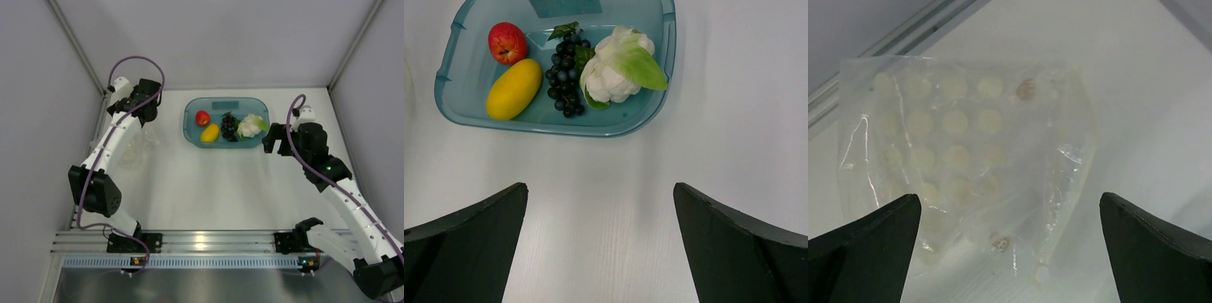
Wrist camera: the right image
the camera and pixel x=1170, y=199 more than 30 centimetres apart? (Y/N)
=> Y
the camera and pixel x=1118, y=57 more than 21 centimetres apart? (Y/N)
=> Y
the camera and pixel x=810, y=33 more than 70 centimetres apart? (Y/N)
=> N
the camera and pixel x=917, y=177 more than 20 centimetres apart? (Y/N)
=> Y
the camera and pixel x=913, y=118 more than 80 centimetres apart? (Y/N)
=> N
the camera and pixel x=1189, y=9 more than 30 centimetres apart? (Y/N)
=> Y
